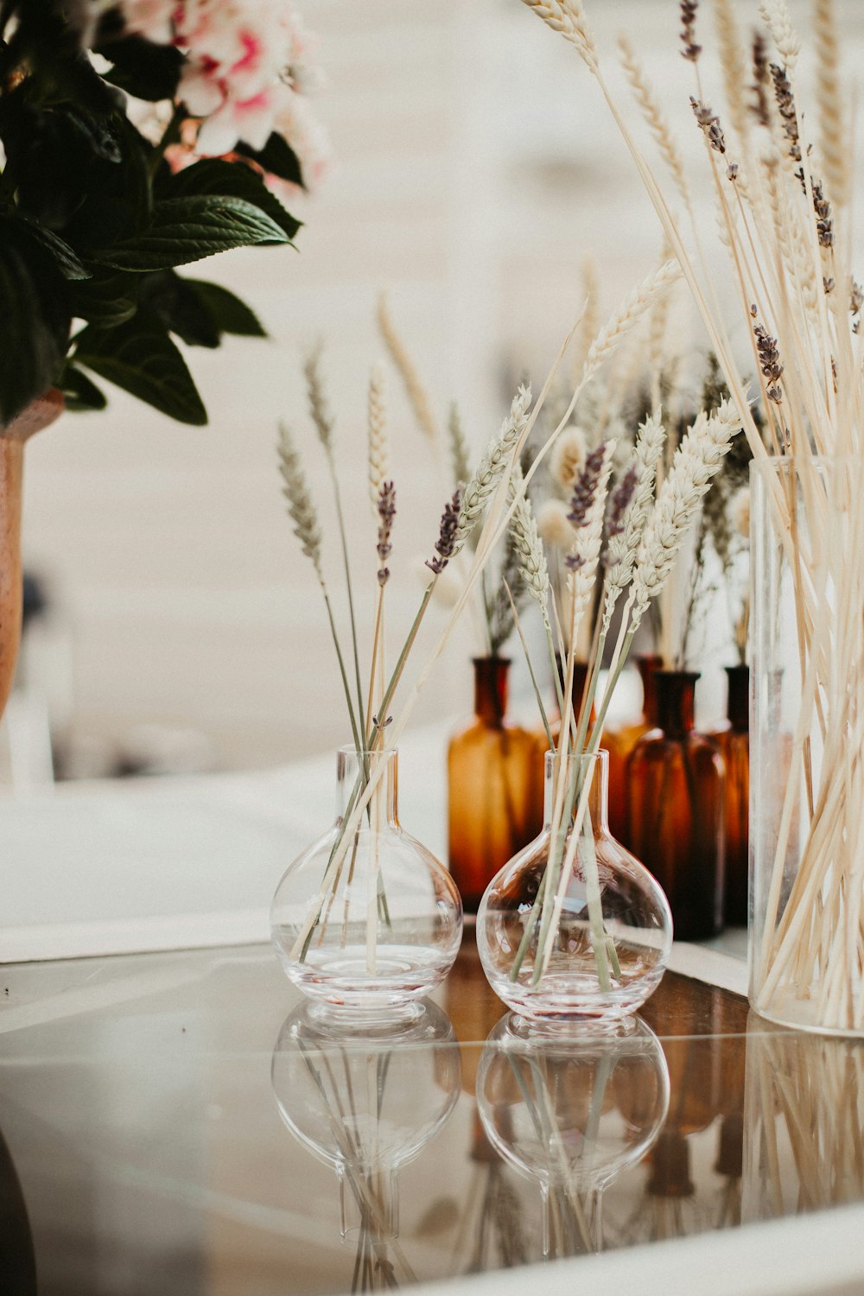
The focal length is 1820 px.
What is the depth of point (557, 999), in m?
0.78
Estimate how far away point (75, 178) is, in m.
0.82
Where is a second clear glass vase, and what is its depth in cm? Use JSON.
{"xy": [575, 915], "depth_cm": 76.9}
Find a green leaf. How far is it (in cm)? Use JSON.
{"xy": [191, 232], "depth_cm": 81.5}
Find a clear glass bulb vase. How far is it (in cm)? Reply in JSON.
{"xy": [367, 902], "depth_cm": 79.1}
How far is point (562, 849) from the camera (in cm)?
77.6
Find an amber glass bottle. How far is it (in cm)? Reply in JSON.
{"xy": [679, 808], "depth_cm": 93.0}
